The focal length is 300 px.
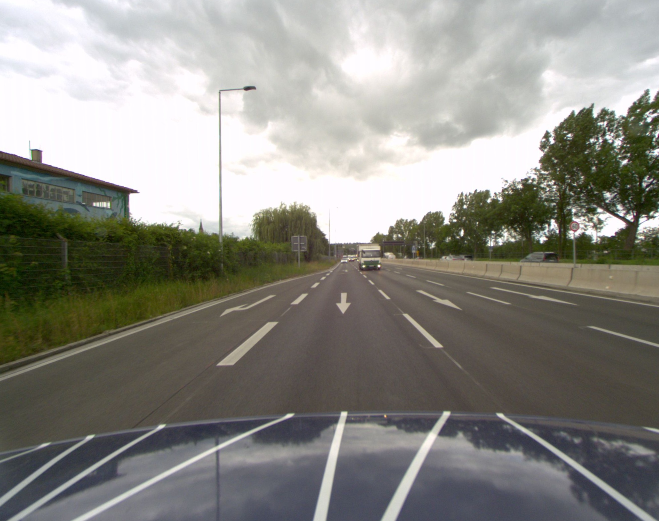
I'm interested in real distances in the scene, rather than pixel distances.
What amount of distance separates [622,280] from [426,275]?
45.8 ft

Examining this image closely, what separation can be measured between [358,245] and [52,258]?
34131 millimetres

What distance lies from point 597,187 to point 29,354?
53.5 m

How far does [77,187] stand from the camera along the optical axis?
27124 millimetres

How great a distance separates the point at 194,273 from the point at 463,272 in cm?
1790

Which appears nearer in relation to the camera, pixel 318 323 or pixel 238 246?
pixel 318 323

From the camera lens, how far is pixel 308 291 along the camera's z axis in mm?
15472

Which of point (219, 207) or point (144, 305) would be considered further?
point (219, 207)

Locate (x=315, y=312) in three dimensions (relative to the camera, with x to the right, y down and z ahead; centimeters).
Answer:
(-41, 162, 948)

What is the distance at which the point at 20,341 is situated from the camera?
5.97m

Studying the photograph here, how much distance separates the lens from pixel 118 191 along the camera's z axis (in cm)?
3081

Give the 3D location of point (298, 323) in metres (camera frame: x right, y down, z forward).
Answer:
(-0.79, 1.64, 8.03)

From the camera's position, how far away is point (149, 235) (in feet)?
45.4

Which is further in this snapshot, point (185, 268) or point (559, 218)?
point (559, 218)

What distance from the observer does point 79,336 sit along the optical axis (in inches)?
276

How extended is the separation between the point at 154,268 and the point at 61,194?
72.5ft

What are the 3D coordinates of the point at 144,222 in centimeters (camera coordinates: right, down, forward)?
(-840, -174, 1435)

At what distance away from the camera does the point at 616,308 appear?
798cm

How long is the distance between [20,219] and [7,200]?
4.13 feet

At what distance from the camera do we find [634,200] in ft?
105

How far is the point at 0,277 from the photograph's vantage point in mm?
7079

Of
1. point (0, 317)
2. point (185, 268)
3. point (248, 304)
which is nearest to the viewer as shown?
point (0, 317)

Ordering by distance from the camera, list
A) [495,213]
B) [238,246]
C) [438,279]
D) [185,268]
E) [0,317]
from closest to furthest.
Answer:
[0,317] → [185,268] → [438,279] → [238,246] → [495,213]
